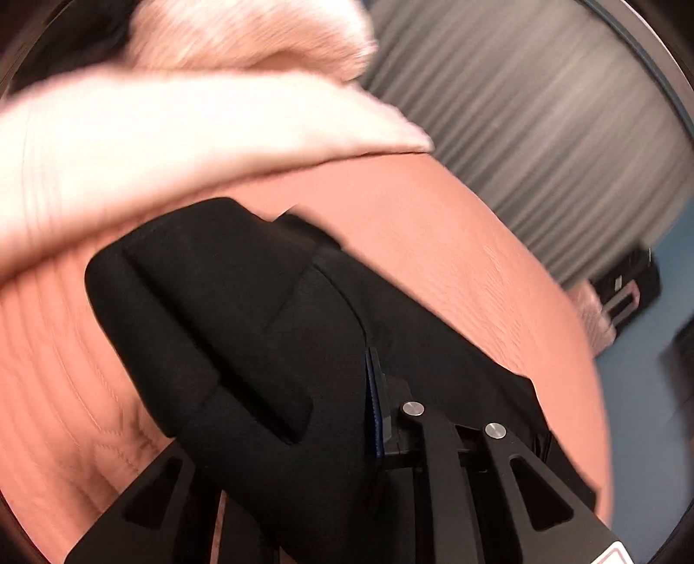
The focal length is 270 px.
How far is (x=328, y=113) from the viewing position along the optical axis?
436 mm

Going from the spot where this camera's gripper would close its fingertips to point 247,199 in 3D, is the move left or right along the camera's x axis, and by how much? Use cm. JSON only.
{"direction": "left", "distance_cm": 9.7}

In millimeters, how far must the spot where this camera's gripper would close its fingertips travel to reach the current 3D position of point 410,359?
89

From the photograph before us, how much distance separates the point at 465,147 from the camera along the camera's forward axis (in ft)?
4.272

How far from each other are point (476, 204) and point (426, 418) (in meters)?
1.004

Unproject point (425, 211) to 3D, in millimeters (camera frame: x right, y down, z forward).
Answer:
(141, -151, 477)

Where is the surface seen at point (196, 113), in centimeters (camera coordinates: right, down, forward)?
(-17.3, -20.2, 21.7)

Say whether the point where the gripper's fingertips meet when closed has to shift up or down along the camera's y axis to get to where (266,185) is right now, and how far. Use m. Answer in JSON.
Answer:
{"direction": "up", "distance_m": 0.147}

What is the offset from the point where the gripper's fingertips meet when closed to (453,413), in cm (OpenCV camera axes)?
(8.7, 6.6, 6.6)

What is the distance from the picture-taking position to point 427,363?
21.1 centimetres

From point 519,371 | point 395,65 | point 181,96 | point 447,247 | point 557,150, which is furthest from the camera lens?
point 395,65

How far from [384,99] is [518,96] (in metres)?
0.829

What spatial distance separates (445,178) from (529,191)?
816 mm

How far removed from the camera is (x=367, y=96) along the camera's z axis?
92.6 centimetres

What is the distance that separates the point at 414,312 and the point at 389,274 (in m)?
0.056

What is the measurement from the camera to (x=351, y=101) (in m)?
0.644

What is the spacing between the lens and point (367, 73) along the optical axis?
1303 mm

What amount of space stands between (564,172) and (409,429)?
1.749 meters

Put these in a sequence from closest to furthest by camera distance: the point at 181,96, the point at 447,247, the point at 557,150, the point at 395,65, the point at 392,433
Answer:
the point at 392,433 → the point at 181,96 → the point at 447,247 → the point at 557,150 → the point at 395,65

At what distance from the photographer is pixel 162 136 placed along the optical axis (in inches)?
6.72

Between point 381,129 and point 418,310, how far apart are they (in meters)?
0.534

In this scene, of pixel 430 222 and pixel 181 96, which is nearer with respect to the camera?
pixel 181 96

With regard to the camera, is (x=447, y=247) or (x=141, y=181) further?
(x=447, y=247)

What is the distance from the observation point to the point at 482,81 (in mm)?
1045

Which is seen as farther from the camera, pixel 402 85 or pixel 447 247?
pixel 402 85

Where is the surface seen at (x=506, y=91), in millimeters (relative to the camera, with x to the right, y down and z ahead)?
(885, -1132, 1008)

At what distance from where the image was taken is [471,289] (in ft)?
1.240
